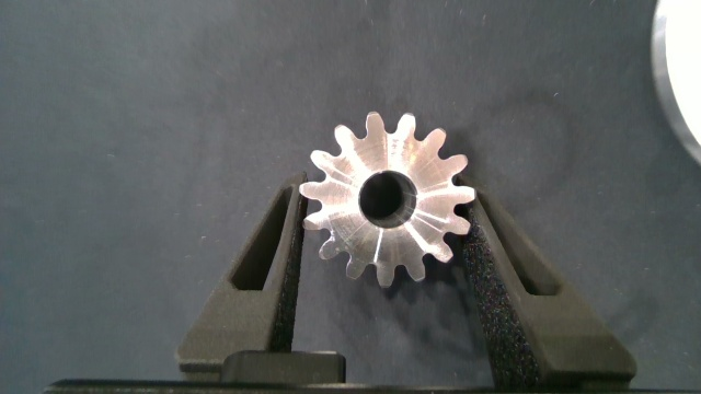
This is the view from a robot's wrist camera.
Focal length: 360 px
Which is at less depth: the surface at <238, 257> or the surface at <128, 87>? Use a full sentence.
Of the surface at <238, 257> and the surface at <128, 87>, the shallower in depth is the surface at <238, 257>.

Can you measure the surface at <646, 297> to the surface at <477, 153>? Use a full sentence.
distance from the surface at <646, 297> to the surface at <477, 153> is roughly 3.5 inches

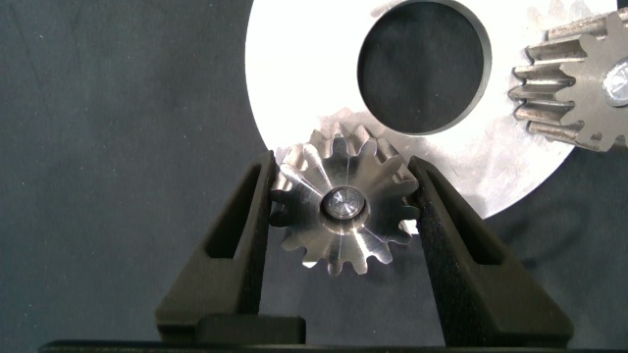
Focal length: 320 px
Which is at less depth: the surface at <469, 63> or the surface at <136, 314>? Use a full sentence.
Of the surface at <469, 63> and the surface at <136, 314>, the shallower in depth is the surface at <469, 63>.

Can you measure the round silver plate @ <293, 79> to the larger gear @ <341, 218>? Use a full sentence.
distance from the round silver plate @ <293, 79> to the larger gear @ <341, 218> is roughly 2.3 inches

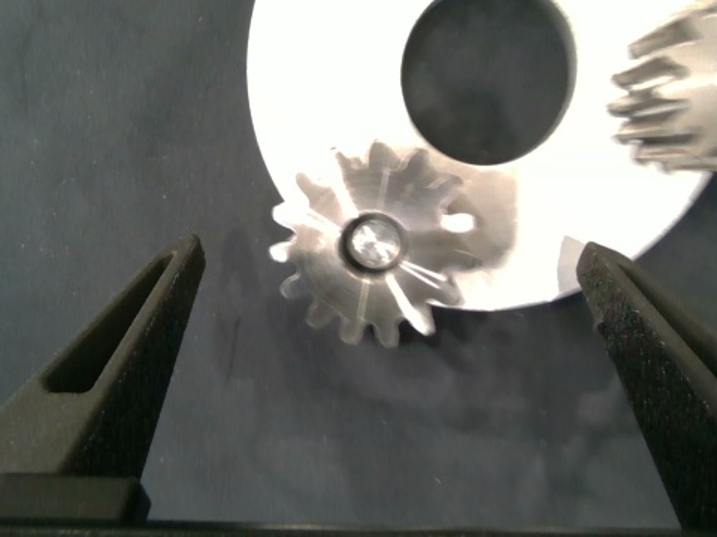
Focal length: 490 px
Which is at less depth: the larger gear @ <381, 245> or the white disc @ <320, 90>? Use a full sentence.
Of the larger gear @ <381, 245> and the white disc @ <320, 90>, the shallower in depth is the larger gear.

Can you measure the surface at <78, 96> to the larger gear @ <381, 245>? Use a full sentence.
distance from the surface at <78, 96> to the larger gear @ <381, 245> is roughly 4.3 inches

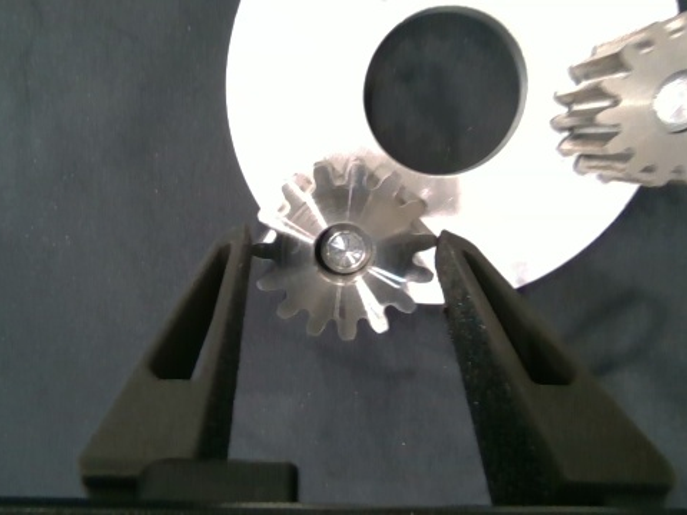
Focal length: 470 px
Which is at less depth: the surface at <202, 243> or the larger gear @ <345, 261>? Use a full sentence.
Of the surface at <202, 243> and the larger gear @ <345, 261>, the shallower in depth is the larger gear @ <345, 261>.

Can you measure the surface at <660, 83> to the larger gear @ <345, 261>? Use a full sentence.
distance from the surface at <660, 83> to the larger gear @ <345, 261> is roughly 3.7 inches

